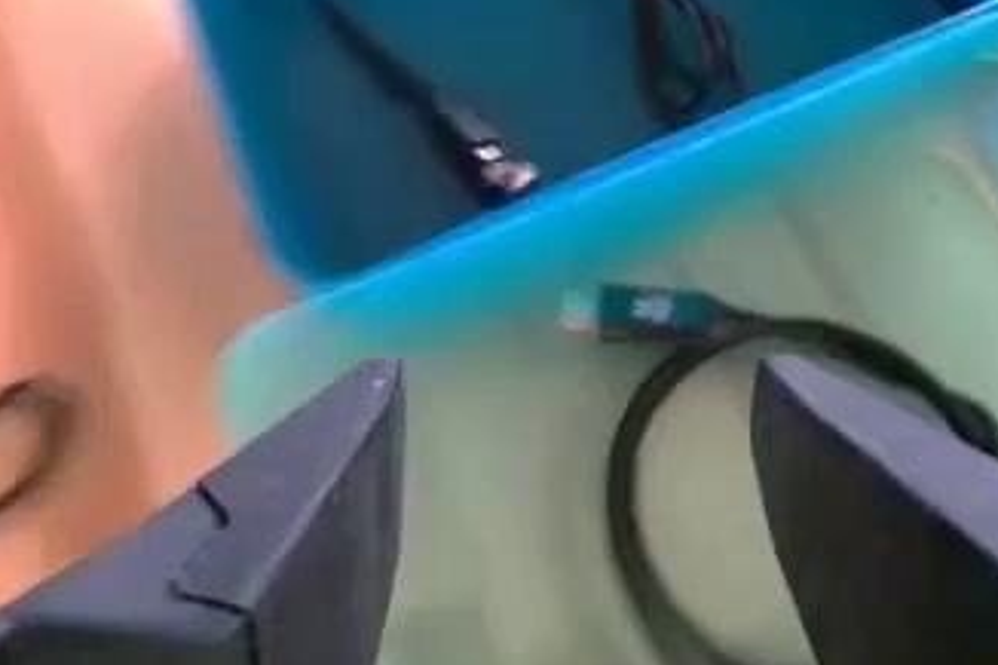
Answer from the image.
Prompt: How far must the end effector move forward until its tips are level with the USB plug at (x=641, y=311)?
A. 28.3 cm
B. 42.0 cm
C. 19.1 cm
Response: C.

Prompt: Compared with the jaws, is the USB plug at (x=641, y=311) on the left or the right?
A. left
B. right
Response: B.

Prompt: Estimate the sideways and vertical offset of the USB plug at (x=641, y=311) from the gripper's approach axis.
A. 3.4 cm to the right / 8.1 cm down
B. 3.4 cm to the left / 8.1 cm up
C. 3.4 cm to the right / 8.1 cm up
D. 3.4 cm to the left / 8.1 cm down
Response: A.

